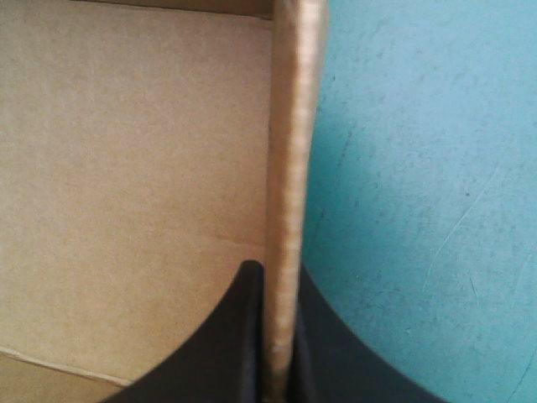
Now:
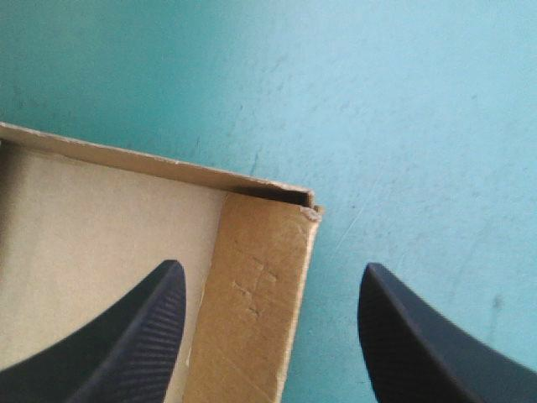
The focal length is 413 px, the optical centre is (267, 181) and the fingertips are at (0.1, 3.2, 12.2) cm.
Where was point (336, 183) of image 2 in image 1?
[446, 166]
